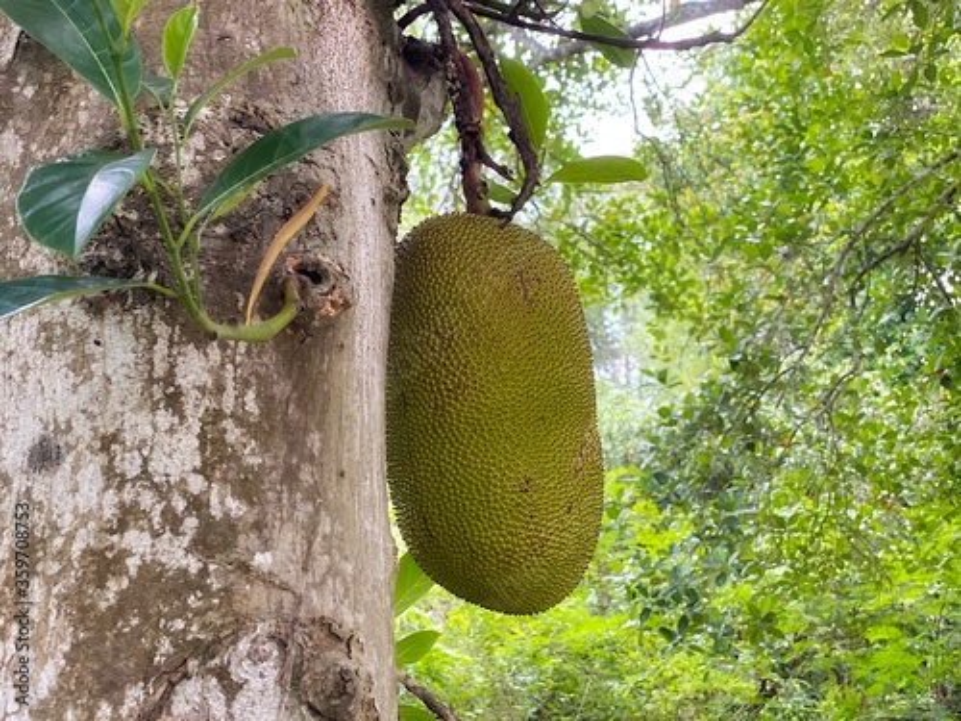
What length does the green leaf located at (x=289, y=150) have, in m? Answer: 0.14
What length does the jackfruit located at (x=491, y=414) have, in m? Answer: 0.40
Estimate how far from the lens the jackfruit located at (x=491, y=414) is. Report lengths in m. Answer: 1.69
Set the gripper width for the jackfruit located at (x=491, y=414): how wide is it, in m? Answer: 0.21
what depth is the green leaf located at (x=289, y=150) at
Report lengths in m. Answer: 1.11
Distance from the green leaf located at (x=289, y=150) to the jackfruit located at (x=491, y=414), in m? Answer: 0.63
